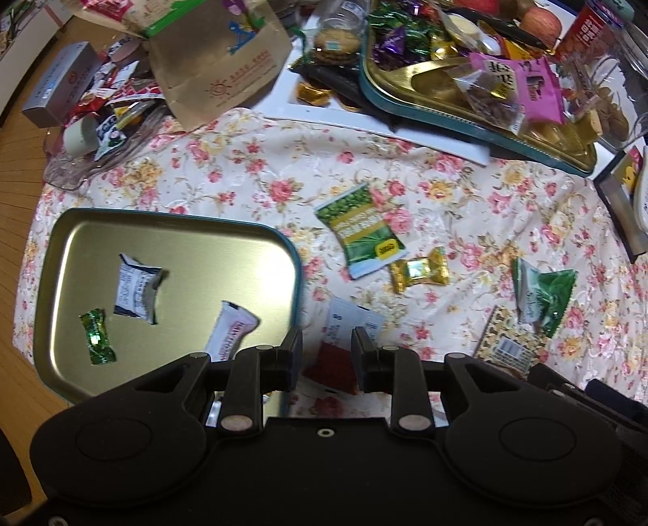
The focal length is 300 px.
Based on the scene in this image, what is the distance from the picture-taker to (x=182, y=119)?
0.265m

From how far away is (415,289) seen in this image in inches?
9.80

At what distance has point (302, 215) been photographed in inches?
10.35

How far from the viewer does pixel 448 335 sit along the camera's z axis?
24.1 cm

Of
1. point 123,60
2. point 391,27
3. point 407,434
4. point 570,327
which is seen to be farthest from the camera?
point 123,60

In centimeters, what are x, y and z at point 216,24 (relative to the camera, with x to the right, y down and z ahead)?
(-10.5, -22.6, 20.3)

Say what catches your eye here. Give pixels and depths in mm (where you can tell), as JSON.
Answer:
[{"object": "brown paper bag", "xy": [218, 68], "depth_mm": 233}, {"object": "white-pink packet", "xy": [231, 331], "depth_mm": 233}, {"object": "white-red packet", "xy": [344, 336]}, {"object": "gold tray", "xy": [182, 242], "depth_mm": 260}, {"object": "white-blue packet", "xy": [135, 289], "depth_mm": 232}, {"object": "green candy", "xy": [97, 336], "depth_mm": 231}]

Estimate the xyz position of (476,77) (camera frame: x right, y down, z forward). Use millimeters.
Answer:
(128, -160, 200)

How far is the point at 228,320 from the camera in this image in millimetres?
238

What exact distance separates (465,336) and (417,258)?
83 mm

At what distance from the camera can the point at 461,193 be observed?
263 millimetres

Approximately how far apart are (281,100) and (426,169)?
159 mm

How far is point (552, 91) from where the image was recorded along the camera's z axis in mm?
211

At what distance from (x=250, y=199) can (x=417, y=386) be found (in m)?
0.234

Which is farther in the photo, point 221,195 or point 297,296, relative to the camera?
point 221,195

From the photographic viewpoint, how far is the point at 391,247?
246mm

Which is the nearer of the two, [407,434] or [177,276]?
[407,434]

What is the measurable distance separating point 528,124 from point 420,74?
0.127 m
